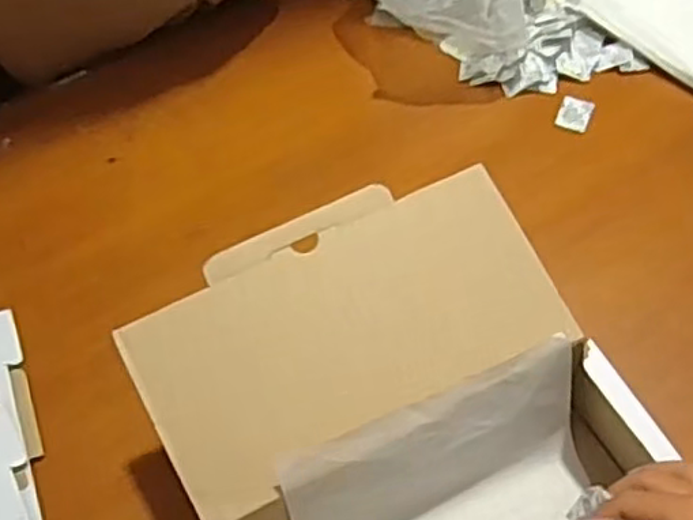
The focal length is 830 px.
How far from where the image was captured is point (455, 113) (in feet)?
2.610

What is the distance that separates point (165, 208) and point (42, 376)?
7.19 inches

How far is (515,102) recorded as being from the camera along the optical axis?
2.600ft

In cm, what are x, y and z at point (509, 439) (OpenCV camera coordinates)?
(11.7, 12.8, 57.8)

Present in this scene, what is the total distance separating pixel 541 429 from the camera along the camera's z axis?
1.928ft

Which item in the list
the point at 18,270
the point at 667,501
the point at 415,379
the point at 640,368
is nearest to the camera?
the point at 667,501

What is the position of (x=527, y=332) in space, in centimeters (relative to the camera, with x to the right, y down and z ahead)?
(12.2, 4.9, 54.7)

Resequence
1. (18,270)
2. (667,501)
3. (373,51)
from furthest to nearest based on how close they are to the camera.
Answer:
1. (373,51)
2. (18,270)
3. (667,501)

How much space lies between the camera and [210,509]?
1.650 feet

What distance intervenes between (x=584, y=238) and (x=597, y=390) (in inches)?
8.28

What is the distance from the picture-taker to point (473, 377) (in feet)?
1.755

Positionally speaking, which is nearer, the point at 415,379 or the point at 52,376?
the point at 415,379

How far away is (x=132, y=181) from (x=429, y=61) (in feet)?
1.002

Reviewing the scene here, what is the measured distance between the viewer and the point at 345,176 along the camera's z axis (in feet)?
2.537

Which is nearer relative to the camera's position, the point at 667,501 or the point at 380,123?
the point at 667,501

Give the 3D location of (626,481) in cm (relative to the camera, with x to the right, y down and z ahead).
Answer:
(16.2, 12.8, 46.0)

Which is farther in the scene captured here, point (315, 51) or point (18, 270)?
point (315, 51)

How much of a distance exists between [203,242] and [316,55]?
0.773 feet

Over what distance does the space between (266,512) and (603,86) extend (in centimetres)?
51.8

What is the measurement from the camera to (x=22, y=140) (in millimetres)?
815

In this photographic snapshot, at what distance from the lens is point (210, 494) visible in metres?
0.505

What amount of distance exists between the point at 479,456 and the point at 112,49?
543 millimetres

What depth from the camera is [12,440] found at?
63.9 cm
